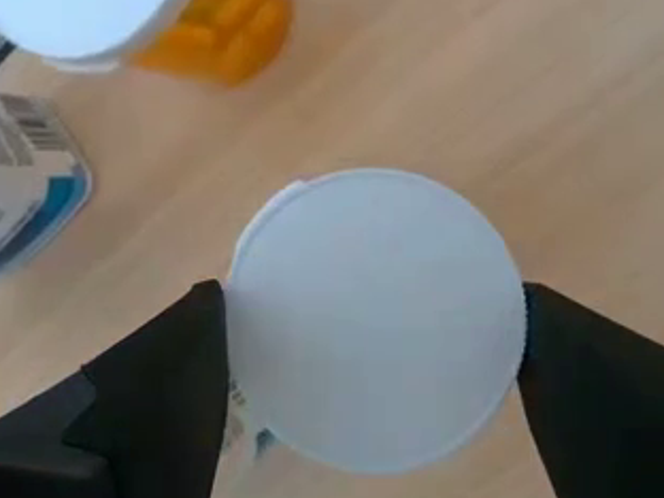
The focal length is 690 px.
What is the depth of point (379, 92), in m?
0.167
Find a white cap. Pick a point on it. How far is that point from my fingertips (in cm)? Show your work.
Where the fingertips would meet: at (370, 325), depth ≈ 11.0 cm
White cap: at (373, 292), depth ≈ 10.1 cm
Forward = object depth - fingertip depth = 10.1 - 11.0 = -0.9 cm
Right of the fingertips ≈ 0.0 cm
Down from the fingertips ≈ -0.6 cm
Distance = √(forward² + right² + down²) = √((-0.9)² + 0.0² + (-0.6)²) = 1.1 cm
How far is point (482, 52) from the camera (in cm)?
16.0
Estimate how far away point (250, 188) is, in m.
0.176
